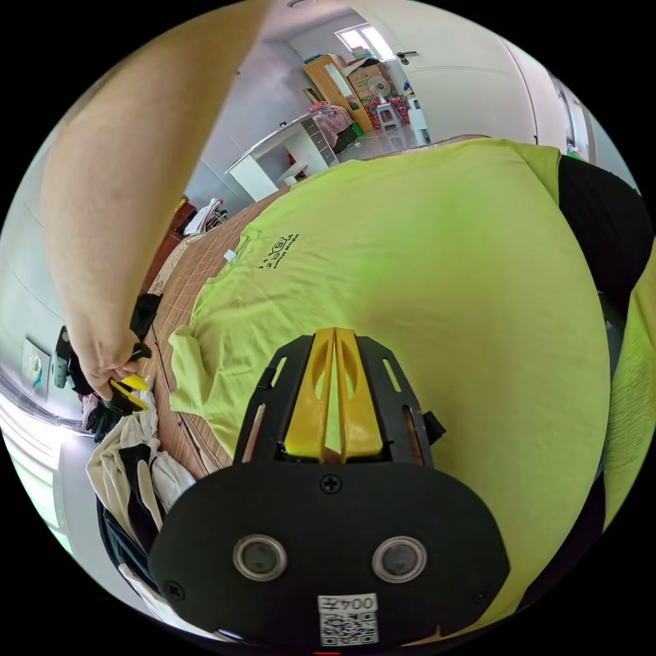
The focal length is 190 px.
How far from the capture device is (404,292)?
18.5 centimetres

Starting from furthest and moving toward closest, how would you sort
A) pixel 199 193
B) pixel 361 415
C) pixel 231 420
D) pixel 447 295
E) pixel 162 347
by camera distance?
pixel 199 193, pixel 162 347, pixel 231 420, pixel 447 295, pixel 361 415

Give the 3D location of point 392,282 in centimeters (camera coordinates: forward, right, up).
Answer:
(19.8, 6.7, 5.6)

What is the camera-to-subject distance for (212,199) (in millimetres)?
1378

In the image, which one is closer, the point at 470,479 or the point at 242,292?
the point at 470,479

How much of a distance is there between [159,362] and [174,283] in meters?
0.76

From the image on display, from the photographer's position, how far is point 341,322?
0.702ft

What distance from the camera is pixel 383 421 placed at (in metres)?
0.07

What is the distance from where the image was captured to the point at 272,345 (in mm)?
259

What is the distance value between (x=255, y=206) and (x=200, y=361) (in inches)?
27.69

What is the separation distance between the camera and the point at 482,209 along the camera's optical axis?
163 millimetres

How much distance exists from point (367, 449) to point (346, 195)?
1.444 feet

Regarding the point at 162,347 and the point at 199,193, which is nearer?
the point at 162,347

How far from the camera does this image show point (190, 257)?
1034 millimetres

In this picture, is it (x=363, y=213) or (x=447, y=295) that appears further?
(x=363, y=213)

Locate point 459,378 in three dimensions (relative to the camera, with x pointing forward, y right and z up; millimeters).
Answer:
(124, 97, -33)

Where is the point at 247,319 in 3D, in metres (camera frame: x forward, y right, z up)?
(0.321, -0.148, 0.026)

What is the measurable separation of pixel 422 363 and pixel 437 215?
0.644 feet

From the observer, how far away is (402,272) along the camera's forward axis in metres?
0.20

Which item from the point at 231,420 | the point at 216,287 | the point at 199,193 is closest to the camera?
the point at 231,420

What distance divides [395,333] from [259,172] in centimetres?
203.0

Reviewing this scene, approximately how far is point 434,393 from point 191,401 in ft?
1.27

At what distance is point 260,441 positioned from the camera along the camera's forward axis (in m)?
0.06
